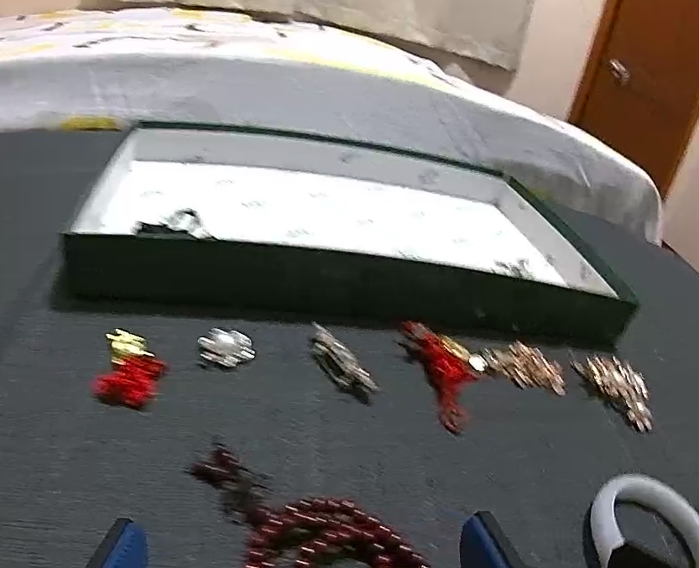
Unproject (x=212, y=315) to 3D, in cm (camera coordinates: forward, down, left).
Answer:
(23.3, 1.3, 6.3)

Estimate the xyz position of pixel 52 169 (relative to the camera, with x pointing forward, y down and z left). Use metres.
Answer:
(0.375, -0.108, 0.243)

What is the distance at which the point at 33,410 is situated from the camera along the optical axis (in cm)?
15.9

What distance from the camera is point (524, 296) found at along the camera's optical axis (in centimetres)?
27.0

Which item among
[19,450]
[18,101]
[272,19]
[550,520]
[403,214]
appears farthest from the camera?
[272,19]

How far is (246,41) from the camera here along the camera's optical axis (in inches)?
31.20

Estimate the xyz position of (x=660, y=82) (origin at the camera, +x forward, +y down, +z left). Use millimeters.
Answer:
(2063, -1070, -1518)

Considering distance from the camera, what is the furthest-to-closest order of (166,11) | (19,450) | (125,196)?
1. (166,11)
2. (125,196)
3. (19,450)

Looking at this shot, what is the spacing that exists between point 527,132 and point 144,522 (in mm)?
669

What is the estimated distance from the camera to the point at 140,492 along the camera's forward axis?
0.143 meters

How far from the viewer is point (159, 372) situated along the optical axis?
0.617ft

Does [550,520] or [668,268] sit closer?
[550,520]

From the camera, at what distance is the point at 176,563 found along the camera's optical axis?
0.413 ft

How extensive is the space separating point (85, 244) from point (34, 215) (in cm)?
12.8

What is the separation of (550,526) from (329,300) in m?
0.143

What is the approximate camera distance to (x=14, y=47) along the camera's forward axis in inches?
25.28

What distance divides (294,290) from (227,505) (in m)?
0.115

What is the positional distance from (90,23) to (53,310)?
3.947 feet

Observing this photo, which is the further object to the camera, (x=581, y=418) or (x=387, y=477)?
(x=581, y=418)

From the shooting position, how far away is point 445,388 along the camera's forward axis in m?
0.218

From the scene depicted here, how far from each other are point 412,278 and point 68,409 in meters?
0.165

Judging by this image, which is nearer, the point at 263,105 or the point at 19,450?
the point at 19,450

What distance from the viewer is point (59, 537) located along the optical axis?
0.121 metres
